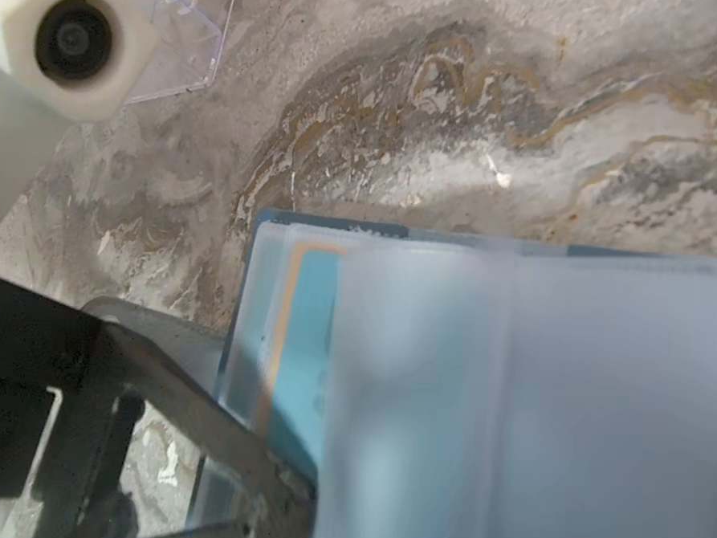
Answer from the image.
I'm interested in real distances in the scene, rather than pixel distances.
distance between the point at 172,503 and the point at 193,173 - 0.114 meters
the point at 492,227 depth (from camera) - 0.126 meters
far object the point at 193,173 vs the point at 247,465 - the point at 193,173
the point at 378,181 to the point at 330,287 dist - 0.036 meters
camera-to-point at 378,181 distance - 0.152 meters
camera distance difference the point at 101,168 vs the point at 172,503 - 0.094 meters
distance between the point at 492,227 and the point at 101,168 - 0.232 meters
